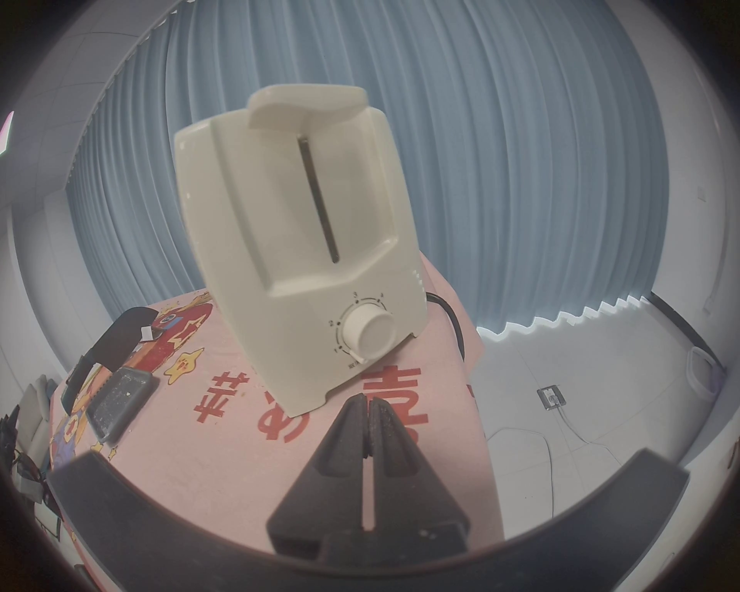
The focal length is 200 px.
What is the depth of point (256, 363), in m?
0.083
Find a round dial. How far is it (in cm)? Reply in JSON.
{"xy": [368, 327], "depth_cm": 9.8}
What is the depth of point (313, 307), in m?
0.090
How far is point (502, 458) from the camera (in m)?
0.537
